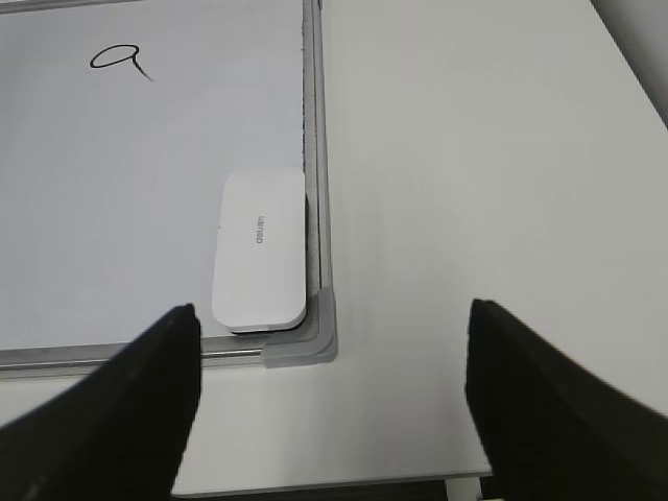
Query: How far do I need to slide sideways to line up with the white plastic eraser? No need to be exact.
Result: Measured sideways from the fingers, the position of the white plastic eraser is 4 centimetres to the left.
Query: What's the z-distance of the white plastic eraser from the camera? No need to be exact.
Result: From where the picture was taken, the white plastic eraser is about 35 centimetres away.
